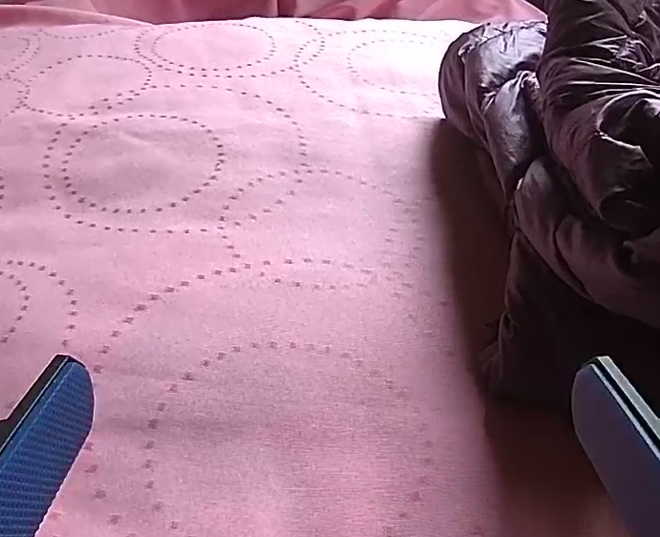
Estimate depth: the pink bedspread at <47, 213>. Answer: 29.3 cm
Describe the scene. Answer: A pink cloth patterned with dotted rings covers a broad, mostly flat surface that looks like a bed. A dark, shiny, puffy item is bunched up on the right, casting a shadow on the cloth. Two blue gripper fingers reach in from the lower corners.
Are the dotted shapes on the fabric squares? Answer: No, they're rings.
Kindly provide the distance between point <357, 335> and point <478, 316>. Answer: 5.4 cm
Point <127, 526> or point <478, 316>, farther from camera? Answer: point <478, 316>
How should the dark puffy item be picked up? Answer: Pinch a raised fold firmly and lift slowly, since it is soft and bulky and may shift or unfold.
